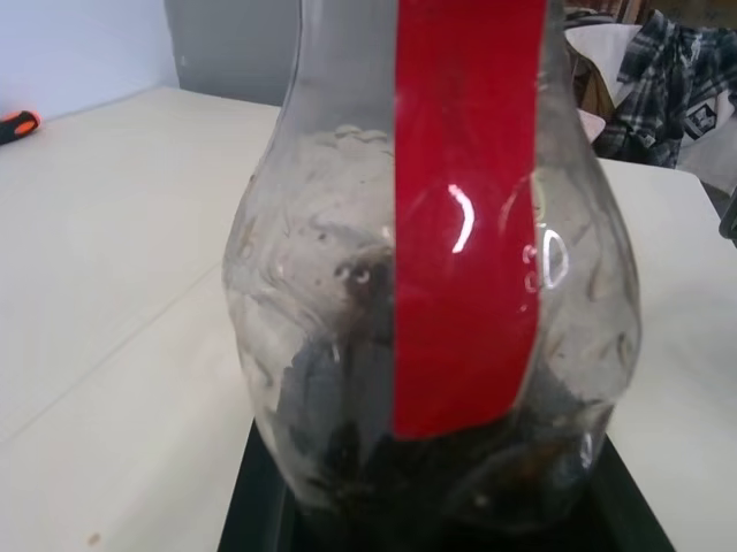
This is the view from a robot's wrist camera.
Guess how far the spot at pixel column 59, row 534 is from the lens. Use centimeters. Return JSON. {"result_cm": 19.2}
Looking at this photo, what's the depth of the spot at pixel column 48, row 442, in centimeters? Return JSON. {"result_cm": 22.7}
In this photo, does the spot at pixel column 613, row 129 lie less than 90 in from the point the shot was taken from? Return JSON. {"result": true}
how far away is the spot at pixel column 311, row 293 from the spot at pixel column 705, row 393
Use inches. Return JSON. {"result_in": 10.2}
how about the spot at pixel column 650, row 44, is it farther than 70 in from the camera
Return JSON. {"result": false}
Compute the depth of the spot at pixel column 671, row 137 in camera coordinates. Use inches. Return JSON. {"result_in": 46.1}
